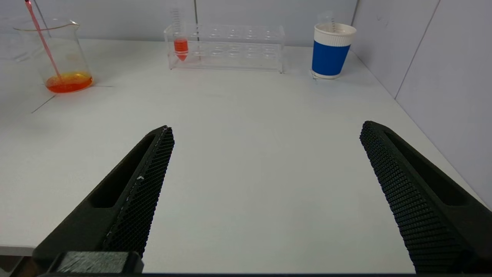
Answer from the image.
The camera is 21.3 cm above the table.
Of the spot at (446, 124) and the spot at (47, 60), the spot at (446, 124) is lower.
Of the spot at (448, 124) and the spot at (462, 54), the spot at (462, 54) is higher.
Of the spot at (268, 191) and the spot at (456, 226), the spot at (268, 191) is lower.
